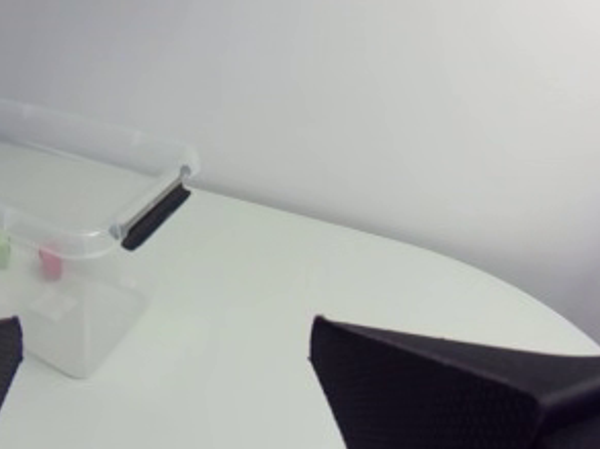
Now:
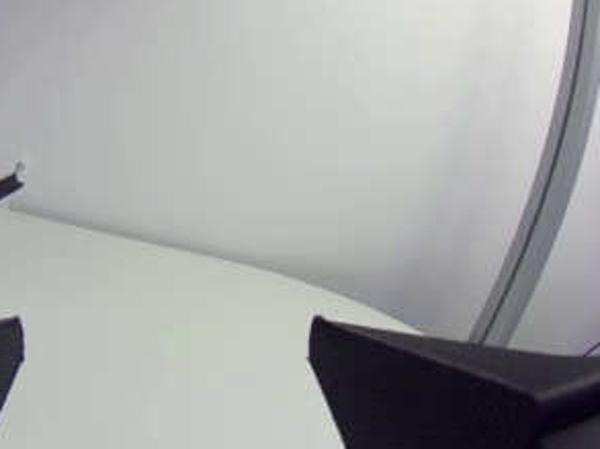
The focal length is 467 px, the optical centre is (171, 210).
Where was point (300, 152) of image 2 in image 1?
[494, 130]
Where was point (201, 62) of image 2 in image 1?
[387, 20]
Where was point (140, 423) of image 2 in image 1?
out of view
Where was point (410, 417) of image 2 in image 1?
on the gripper
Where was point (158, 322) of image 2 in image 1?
hidden
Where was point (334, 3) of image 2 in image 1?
out of view
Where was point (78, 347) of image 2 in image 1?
[248, 375]
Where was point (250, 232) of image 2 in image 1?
[436, 216]
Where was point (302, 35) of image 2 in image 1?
out of view
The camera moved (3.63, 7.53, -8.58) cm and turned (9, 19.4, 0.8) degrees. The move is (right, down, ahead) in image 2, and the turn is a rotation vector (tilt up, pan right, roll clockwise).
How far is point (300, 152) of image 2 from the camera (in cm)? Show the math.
Match in image 1: (494, 130)
Lens distortion: too large to triangulate
Depth: about 77.4 cm
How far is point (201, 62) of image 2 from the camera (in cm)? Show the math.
Match in image 1: (387, 20)
Lens distortion: too large to triangulate
Depth: about 73.1 cm
